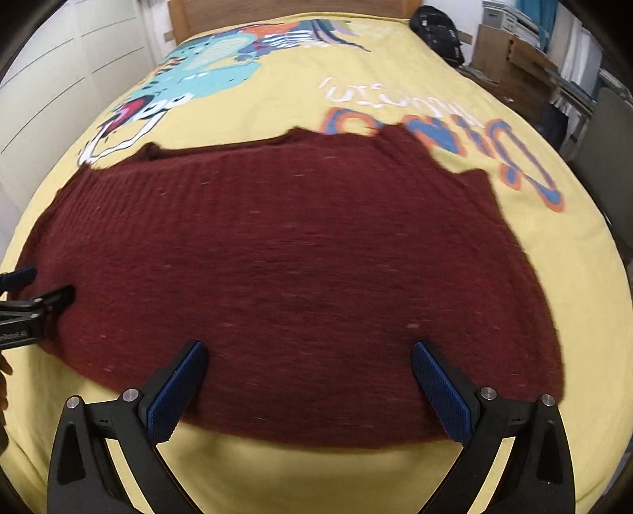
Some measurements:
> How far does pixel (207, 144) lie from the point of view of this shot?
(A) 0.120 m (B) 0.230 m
B
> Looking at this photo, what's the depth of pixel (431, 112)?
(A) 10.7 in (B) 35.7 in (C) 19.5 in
A
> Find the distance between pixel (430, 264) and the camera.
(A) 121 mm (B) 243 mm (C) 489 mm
A
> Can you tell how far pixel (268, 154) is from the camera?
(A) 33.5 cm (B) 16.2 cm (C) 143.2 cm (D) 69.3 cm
B
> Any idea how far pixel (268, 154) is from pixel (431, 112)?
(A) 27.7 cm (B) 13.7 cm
A
